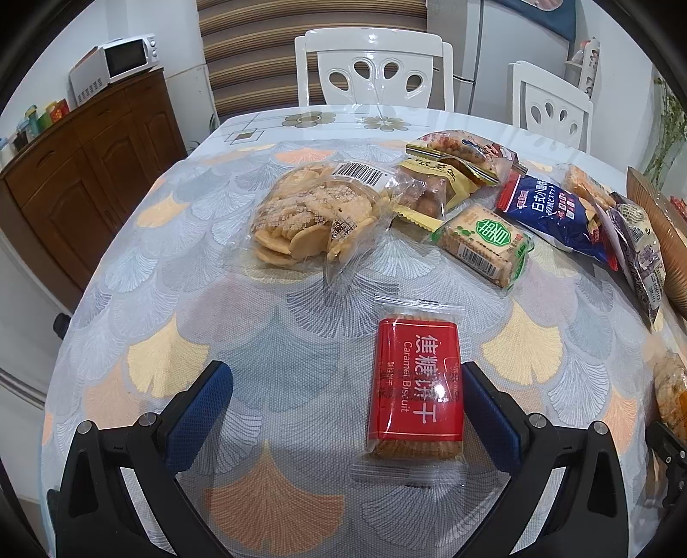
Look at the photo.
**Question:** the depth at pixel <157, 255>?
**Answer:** 15.8 cm

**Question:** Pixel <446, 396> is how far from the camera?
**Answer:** 8.9 cm

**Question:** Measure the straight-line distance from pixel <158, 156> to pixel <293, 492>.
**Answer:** 154.2 cm

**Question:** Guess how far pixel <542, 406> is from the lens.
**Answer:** 8.9 cm

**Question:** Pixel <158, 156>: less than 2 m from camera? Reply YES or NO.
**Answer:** YES

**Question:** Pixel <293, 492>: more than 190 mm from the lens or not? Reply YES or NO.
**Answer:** NO

